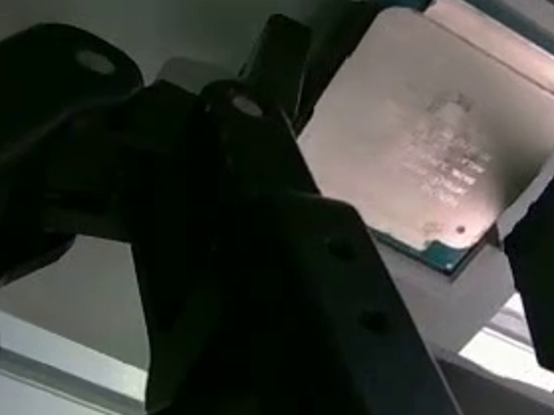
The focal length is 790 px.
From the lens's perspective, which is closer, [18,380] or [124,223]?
[124,223]

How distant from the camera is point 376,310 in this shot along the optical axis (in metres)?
0.079

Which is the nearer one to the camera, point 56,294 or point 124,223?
point 124,223

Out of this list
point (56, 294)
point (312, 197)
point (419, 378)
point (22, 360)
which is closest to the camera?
point (419, 378)

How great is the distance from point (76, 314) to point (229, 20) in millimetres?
87

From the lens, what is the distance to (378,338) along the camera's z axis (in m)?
0.075

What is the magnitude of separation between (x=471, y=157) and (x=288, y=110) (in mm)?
43

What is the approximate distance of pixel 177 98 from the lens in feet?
0.373

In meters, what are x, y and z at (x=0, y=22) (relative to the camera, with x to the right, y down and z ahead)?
(-0.053, -0.036, 0.157)

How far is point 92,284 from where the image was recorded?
193 millimetres

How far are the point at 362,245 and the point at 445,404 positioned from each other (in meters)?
0.022

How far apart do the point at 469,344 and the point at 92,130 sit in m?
0.131

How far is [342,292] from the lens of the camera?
0.079 meters

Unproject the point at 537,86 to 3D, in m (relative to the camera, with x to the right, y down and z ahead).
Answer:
(0.047, -0.022, 0.136)

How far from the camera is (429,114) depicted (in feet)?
0.463

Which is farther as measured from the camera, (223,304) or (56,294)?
(56,294)

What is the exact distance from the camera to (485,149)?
0.144 m

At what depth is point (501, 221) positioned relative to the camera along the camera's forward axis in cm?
16.2

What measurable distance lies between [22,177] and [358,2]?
74mm

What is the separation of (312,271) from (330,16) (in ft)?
0.264

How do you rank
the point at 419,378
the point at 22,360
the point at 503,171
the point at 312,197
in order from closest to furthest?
the point at 419,378, the point at 312,197, the point at 503,171, the point at 22,360

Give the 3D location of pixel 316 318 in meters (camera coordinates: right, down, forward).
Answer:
(0.004, 0.010, 0.075)

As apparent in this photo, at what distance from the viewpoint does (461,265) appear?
163mm
